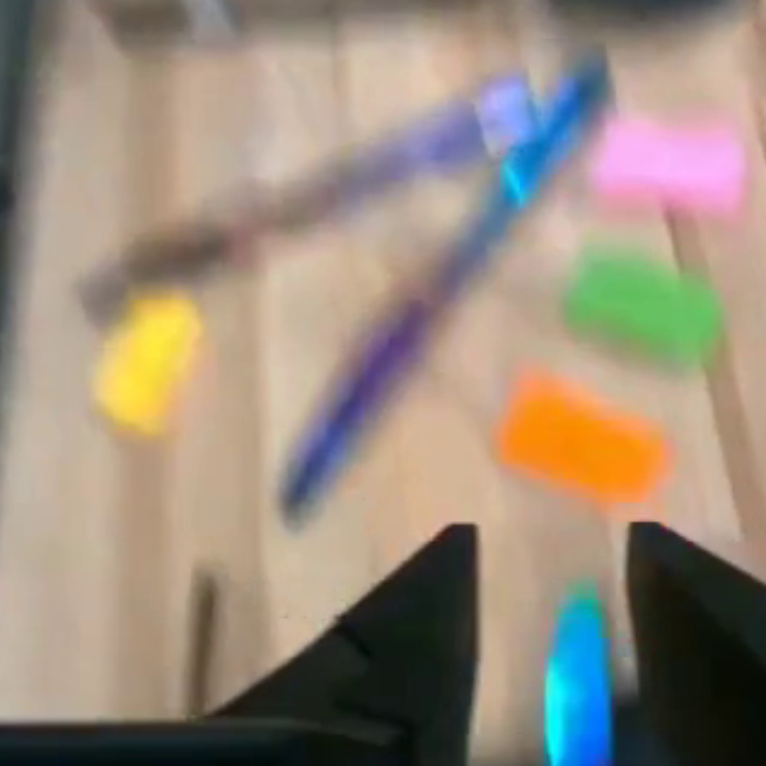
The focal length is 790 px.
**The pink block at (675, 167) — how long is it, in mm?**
Around 60 millimeters long.

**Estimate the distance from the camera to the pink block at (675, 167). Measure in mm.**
It's 313 millimeters away.

